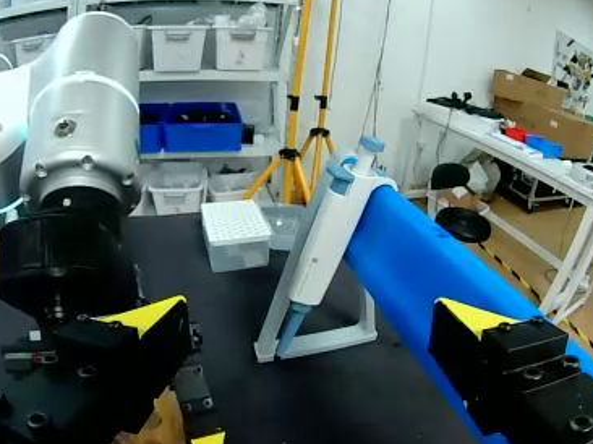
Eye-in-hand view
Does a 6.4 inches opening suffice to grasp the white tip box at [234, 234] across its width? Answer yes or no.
yes
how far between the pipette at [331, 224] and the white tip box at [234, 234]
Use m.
approx 0.327 meters
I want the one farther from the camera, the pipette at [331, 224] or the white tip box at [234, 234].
It's the white tip box.
